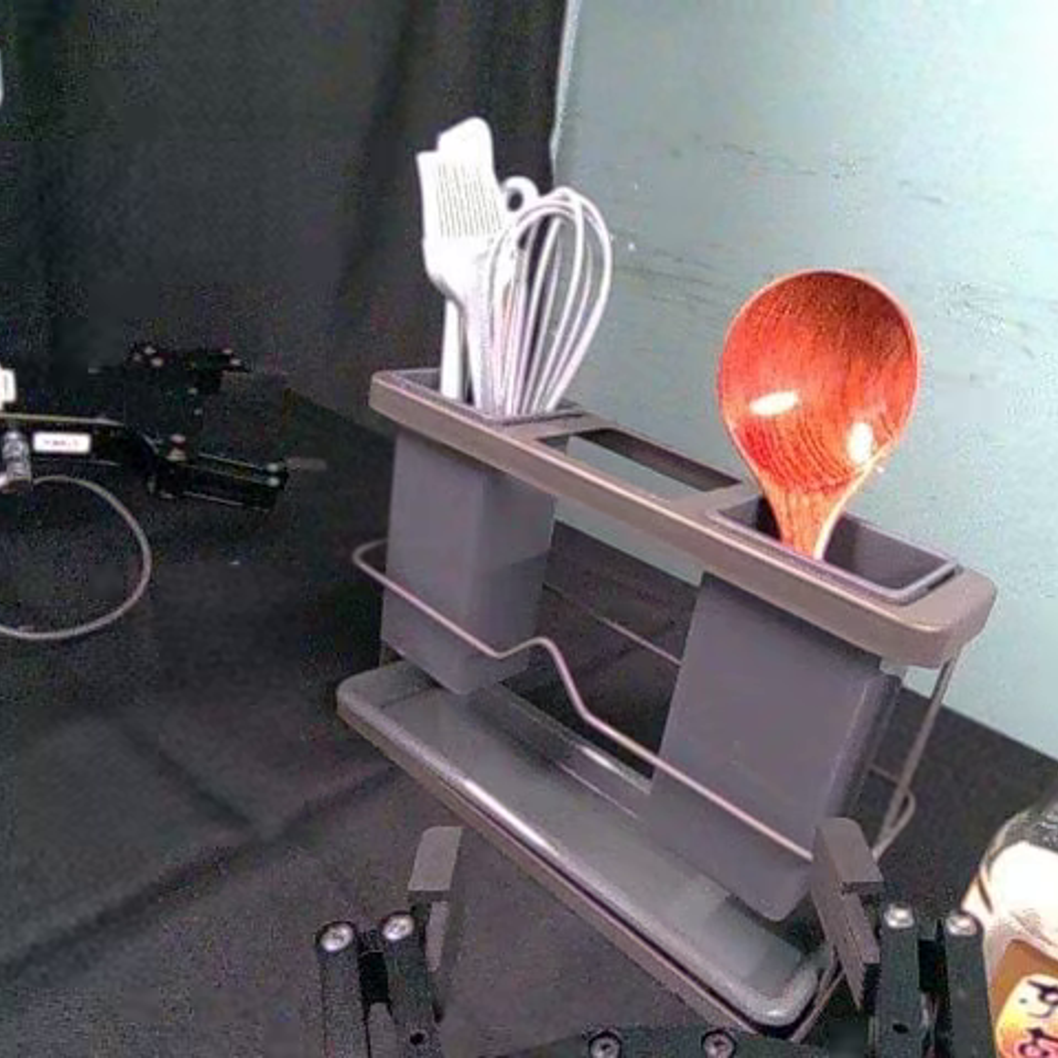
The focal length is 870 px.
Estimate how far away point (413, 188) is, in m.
0.901
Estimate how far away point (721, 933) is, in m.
0.312
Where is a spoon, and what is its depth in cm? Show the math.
Position in the image: (818, 364)
Edges: (754, 472), (876, 286)
Size in the image = √((876 - 754)² + (472 - 286)²) = 222 px
Real size ≈ 6.7 cm
Distance = focal length · real size / size in the image = 870 · 6.7 / 222 = 26.3 cm
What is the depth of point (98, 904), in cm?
29.2
